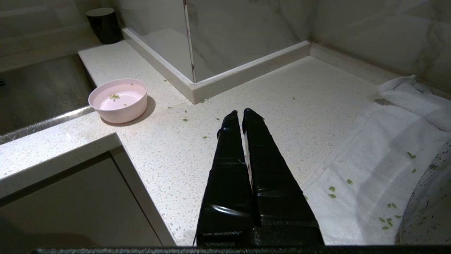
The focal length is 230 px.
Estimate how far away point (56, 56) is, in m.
0.75
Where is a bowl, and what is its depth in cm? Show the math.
Location: (118, 99)
Endpoints: (88, 101), (146, 101)
Apparent size = 146 - 88 = 58 px
Physical size ≈ 12.3 cm
Distance from the camera = focal length × physical size / apparent size = 230 × 12.3 / 58 = 48.8 cm
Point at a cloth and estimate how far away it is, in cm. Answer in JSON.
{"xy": [359, 187], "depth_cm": 35.8}
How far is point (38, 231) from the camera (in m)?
0.50
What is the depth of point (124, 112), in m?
0.46
